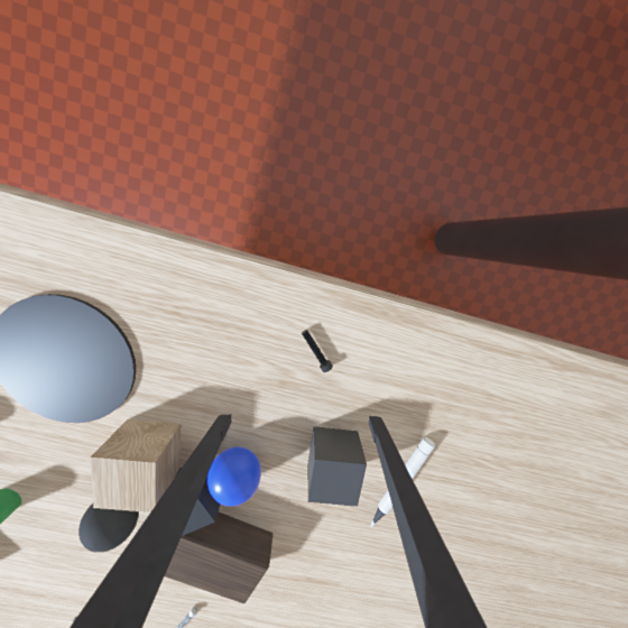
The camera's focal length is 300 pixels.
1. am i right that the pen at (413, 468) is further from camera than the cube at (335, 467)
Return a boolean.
True
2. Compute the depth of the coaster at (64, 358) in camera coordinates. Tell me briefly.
Roughly 22 centimetres from the viewpoint.
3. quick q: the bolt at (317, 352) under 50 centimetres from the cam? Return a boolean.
True
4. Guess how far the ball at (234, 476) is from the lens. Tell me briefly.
Close to 21 centimetres.
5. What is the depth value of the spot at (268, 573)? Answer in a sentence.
The camera is 28 centimetres from the spot at (268, 573).
